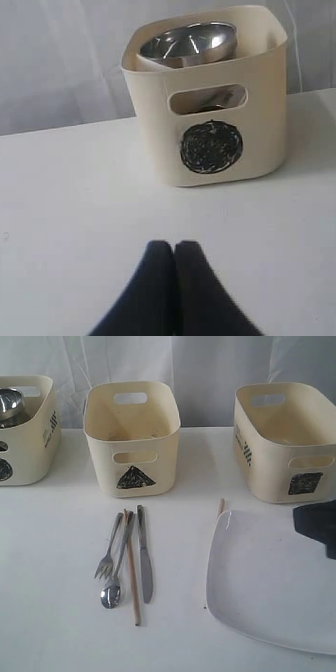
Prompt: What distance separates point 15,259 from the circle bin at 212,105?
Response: 255 mm

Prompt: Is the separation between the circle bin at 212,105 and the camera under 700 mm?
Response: Yes

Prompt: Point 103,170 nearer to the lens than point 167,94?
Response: No

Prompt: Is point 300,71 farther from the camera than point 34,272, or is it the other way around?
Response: Point 300,71

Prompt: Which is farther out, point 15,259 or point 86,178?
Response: Point 86,178

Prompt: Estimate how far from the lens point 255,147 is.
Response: 487 mm

